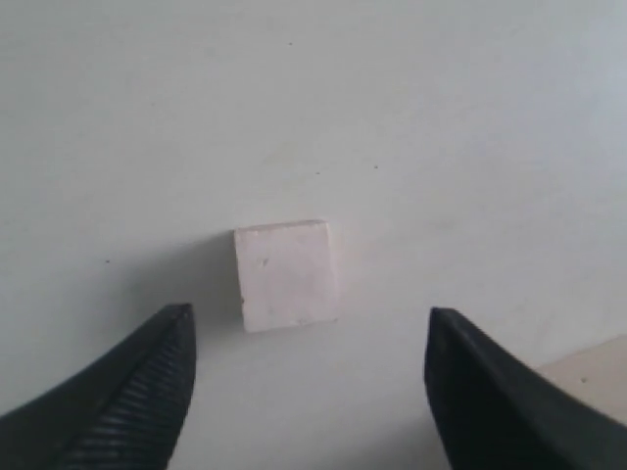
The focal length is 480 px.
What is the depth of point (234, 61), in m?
0.227
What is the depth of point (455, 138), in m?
0.242
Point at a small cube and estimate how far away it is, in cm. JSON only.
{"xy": [288, 288], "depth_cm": 19.3}
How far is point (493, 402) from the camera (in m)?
0.084
